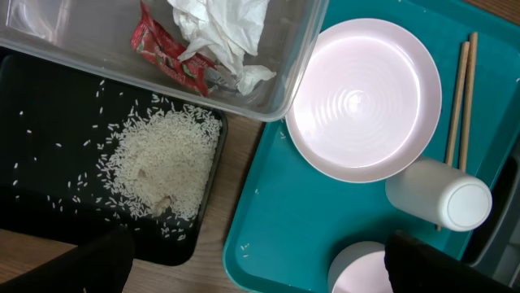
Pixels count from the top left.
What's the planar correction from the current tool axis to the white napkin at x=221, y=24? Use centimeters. Left 3.8 centimeters / up 6.7 centimeters
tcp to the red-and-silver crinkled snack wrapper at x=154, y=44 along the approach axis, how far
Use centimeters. 19.4 centimeters
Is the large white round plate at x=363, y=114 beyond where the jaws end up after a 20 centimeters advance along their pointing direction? Yes
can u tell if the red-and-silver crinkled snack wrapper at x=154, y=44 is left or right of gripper Left
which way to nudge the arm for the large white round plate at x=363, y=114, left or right Right
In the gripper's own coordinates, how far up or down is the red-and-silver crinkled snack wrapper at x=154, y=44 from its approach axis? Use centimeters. Up 5.0 centimeters
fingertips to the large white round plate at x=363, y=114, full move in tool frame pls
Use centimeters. Right 12.5 centimeters / down 3.3 centimeters / forward 23.6 centimeters
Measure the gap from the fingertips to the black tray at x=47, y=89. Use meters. 0.325 meters
